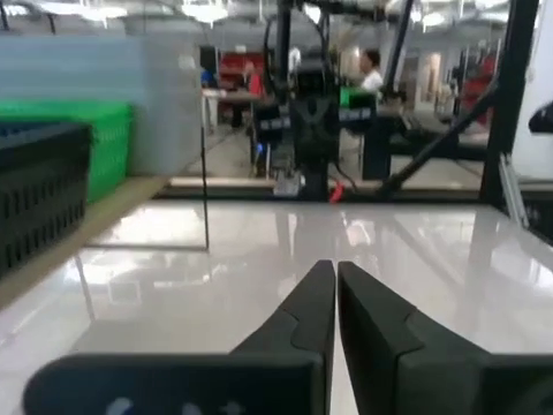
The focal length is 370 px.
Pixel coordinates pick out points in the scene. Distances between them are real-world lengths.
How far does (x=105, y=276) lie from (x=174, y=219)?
134 millimetres

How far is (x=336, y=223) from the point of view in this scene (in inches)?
19.66

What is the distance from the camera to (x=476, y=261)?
412 millimetres

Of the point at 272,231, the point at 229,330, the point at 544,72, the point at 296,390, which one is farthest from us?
the point at 544,72

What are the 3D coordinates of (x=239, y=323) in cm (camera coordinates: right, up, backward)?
(-3.2, -10.0, -32.3)

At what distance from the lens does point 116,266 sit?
0.406 meters

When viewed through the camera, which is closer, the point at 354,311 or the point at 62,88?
the point at 354,311

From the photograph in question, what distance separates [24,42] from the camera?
14.71 inches

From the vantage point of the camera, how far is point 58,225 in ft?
0.794

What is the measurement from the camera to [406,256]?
1.370ft

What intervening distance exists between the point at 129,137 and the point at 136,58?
0.080m

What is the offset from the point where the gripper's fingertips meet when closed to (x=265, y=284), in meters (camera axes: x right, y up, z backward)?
(-0.028, -0.056, -0.265)

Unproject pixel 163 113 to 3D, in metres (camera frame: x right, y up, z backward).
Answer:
(-0.119, 0.099, -0.404)

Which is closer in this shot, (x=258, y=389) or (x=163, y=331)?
(x=258, y=389)

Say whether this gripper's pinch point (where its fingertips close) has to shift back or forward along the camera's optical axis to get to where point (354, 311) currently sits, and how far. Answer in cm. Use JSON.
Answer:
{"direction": "back", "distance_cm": 2.7}

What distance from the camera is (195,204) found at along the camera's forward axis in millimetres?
553

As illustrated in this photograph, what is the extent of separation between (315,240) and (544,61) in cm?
370.4

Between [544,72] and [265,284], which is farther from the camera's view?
[544,72]

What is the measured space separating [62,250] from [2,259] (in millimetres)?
56

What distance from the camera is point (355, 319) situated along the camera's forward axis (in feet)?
0.265

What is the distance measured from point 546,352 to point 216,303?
11.04 inches

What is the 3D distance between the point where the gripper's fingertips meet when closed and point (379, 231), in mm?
387

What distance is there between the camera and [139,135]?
15.89 inches

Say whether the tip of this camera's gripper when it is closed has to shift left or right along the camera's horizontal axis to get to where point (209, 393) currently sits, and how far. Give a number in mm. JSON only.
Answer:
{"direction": "left", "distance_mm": 24}

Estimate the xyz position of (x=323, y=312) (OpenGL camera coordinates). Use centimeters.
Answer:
(0.9, -2.0, -7.2)

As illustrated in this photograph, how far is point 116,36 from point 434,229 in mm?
429

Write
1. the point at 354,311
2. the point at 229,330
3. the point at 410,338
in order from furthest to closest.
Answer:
1. the point at 229,330
2. the point at 354,311
3. the point at 410,338
